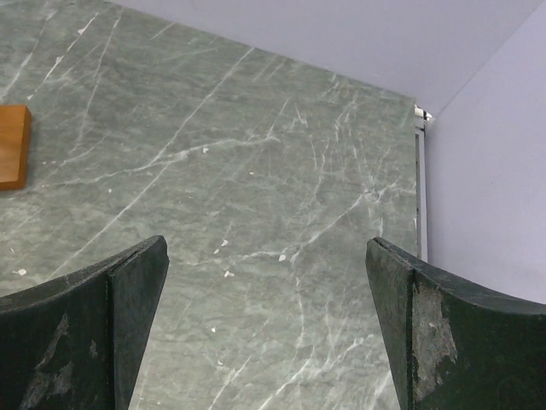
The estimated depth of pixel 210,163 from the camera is 49 cm.
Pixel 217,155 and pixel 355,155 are 22 cm apart.
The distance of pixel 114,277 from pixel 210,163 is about 40 cm.
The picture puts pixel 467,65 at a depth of 55 cm.
